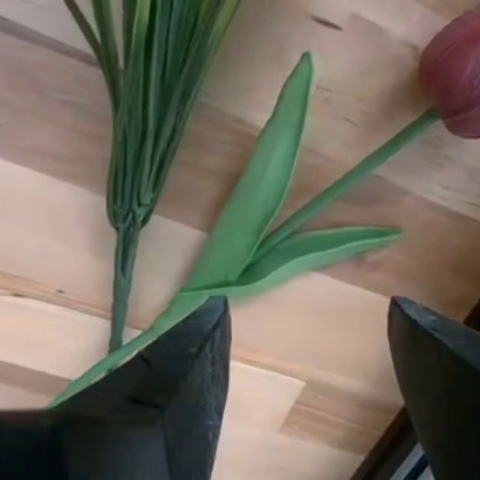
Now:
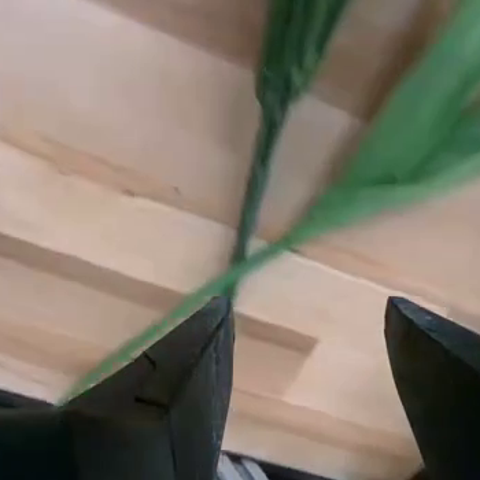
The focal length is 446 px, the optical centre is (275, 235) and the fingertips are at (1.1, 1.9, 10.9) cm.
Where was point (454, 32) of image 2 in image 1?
[251, 178]
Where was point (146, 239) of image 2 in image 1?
[33, 333]
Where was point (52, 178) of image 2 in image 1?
out of view
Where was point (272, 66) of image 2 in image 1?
[118, 204]
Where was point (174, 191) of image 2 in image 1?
[56, 293]
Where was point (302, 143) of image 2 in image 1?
[158, 251]
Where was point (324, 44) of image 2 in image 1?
[158, 186]
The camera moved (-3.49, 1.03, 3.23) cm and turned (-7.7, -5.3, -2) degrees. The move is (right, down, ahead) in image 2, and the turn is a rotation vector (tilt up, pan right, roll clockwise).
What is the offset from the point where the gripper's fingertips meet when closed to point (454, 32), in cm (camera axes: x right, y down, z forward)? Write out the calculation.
Same point in image 1: (251, 178)
Lens distortion: small
With the camera's turn undone = (251, 178) rotated by (7.7, 5.3, 2) degrees = (295, 116)
Disparity in x = 295 - 454 = -159 px
Pixels from centre = 295 - 275 = 20 px
Depth = (focal length * move right - pixels from centre * move ahead) / disparity = (446 * (-3.49) - 20 * 3.23) / (-159) = (-1556.54 - 64.6) / (-159) = -1621.14 / (-159) = 10.2 cm
Right of the camera = (x - centre x) * depth / focal length = (454 - 275) * 10.2 / 446 = 4.1 cm
Down from the camera = (y - centre y) * depth / focal length = (32 - 235) * 10.2 / 446 = -4.6 cm
From the fingertips = (right, down, depth) - fingertips = (4.1, -4.6, 10.2) - (1.1, 1.9, 10.9) = (3.0, -6.5, -0.7) cm
Between the fingers? no
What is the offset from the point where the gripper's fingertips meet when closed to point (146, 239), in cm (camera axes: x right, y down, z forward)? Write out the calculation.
Same point in image 1: (33, 333)
Lens distortion: small
With the camera's turn undone = (33, 333) rotated by (7.7, 5.3, 2) degrees = (86, 261)
Disparity in x = 86 - 146 = -60 px
Pixels from centre = 86 - 275 = -189 px
Depth = (focal length * move right - pixels from centre * move ahead) / disparity = (446 * (-3.49) - (-189) * 3.23) / (-60) = (-1556.54 - (-610.47)) / (-60) = -946.07 / (-60) = 15.8 cm
Right of the camera = (x - centre x) * depth / focal length = (146 - 275) * 15.8 / 446 = -4.6 cm
Down from the camera = (y - centre y) * depth / focal length = (239 - 235) * 15.8 / 446 = 0.1 cm
From the fingertips = (right, down, depth) - fingertips = (-4.6, 0.1, 15.8) - (1.1, 1.9, 10.9) = (-5.7, -1.8, 4.9) cm
Between the fingers? no
